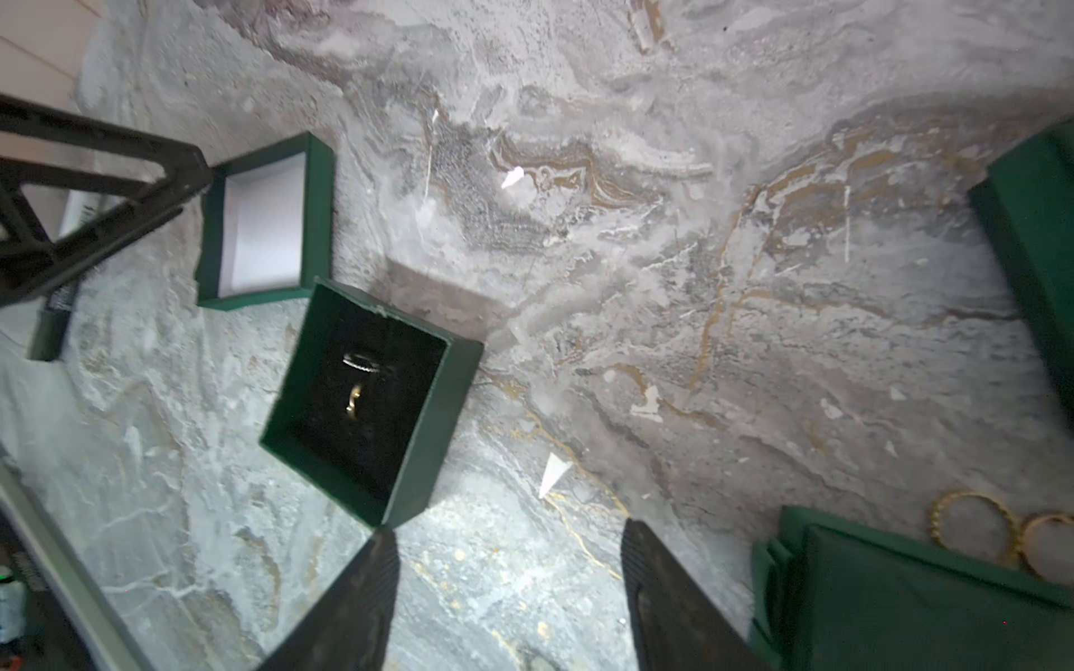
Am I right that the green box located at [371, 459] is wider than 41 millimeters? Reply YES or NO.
YES.
